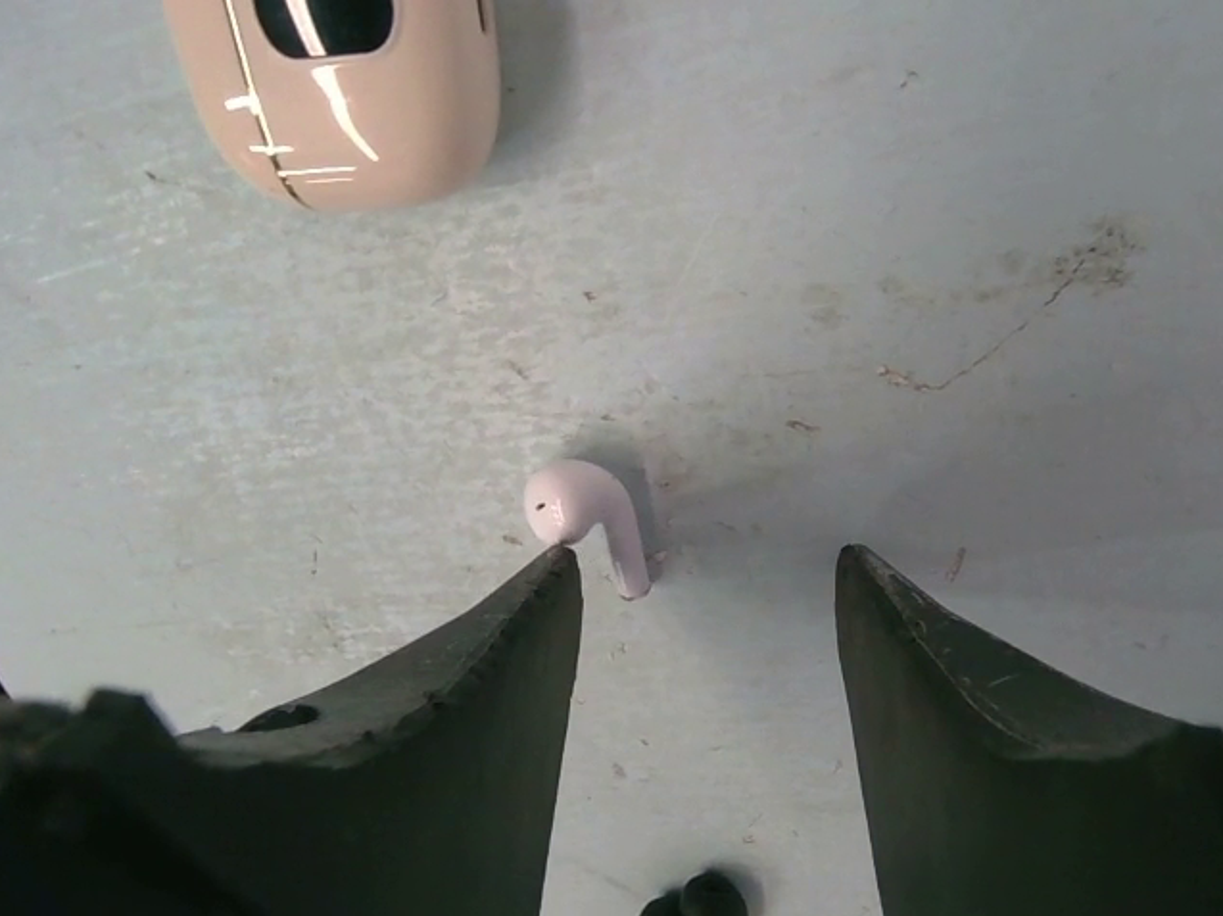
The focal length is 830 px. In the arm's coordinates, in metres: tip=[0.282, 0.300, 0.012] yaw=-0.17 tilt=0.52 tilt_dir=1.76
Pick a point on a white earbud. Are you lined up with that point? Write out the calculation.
White earbud: at (578, 498)
Going straight down, the gripper lands at: (710, 544)
Gap right in the picture ≈ -0.023 m
Gap up in the picture ≈ 0.010 m
Picture right, in the arm's axes = (cos(yaw), sin(yaw)) = (cos(-0.17), sin(-0.17)) = (0.986, -0.169)
Picture up, in the arm's axes = (-sin(yaw), cos(yaw)) = (0.169, 0.986)
Move = gap right * picture right + gap up * picture up = -0.023 * (0.986, -0.169) + 0.010 * (0.169, 0.986) = (-0.021, 0.014) m
Goal = tip + move = (0.282, 0.300) + (-0.021, 0.014) = (0.261, 0.314) m
Length of the move = sqrt((-0.021)^2 + 0.014^2) = 0.025 m
Lined up (within 0.02 m)? 0.025 >= 0.02, so no
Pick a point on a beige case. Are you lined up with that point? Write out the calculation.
Beige case: at (352, 129)
Going straight down, the gripper lands at: (710, 544)
Gap right in the picture ≈ -0.045 m
Gap up in the picture ≈ 0.073 m
Picture right, in the arm's axes = (cos(yaw), sin(yaw)) = (cos(-0.17), sin(-0.17)) = (0.986, -0.169)
Picture up, in the arm's axes = (-sin(yaw), cos(yaw)) = (0.169, 0.986)
Move = gap right * picture right + gap up * picture up = -0.045 * (0.986, -0.169) + 0.073 * (0.169, 0.986) = (-0.032, 0.080) m
Goal = tip + move = (0.282, 0.300) + (-0.032, 0.080) = (0.250, 0.380) m
Length of the move = sqrt((-0.032)^2 + 0.080^2) = 0.086 m
Lined up (within 0.02 m)? 0.086 >= 0.02, so no
